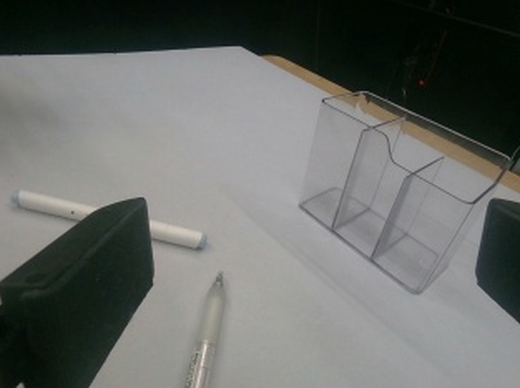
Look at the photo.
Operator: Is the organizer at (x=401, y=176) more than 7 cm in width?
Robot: yep
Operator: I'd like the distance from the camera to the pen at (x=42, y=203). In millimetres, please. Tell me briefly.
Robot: In this image, the depth of the pen at (x=42, y=203) is roughly 264 mm.
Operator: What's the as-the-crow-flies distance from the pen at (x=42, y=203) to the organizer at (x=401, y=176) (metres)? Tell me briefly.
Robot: The distance from the pen at (x=42, y=203) to the organizer at (x=401, y=176) is 0.257 m.
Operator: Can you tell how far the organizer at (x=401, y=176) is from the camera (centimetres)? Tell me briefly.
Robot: The depth of the organizer at (x=401, y=176) is 24.0 cm.
